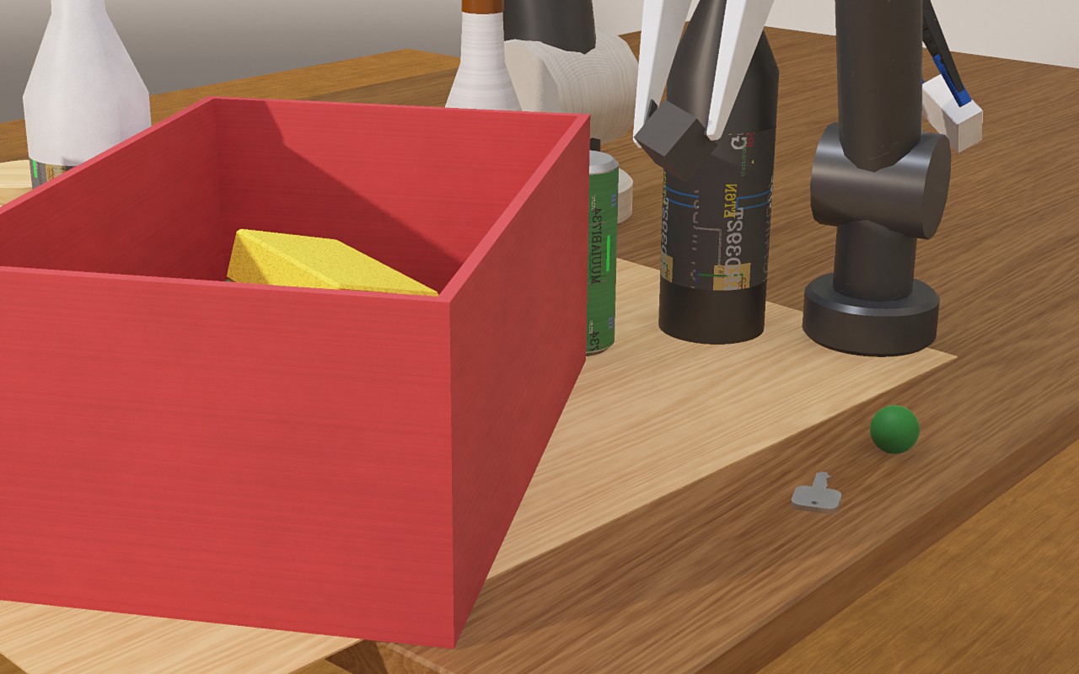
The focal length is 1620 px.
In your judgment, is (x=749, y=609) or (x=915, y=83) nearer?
(x=749, y=609)

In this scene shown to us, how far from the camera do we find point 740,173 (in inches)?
42.92

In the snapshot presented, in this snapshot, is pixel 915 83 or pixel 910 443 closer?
pixel 910 443

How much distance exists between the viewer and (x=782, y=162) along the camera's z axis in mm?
1630

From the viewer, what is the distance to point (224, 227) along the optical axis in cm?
110.9

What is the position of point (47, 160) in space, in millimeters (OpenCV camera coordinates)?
(-301, -108, 990)

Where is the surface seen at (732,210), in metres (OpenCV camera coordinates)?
(0.131, -0.086, 1.098)

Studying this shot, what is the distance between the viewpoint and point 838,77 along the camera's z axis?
3.495 ft

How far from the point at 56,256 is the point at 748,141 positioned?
0.46 m

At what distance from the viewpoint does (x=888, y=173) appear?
1.07 metres

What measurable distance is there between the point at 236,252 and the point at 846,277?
428 mm

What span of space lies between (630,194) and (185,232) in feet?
1.59

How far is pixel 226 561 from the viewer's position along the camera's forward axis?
2.483ft

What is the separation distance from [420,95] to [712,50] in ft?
2.94

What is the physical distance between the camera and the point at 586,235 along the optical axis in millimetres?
1061

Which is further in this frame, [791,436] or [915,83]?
[915,83]

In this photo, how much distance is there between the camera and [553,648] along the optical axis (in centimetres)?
75.3
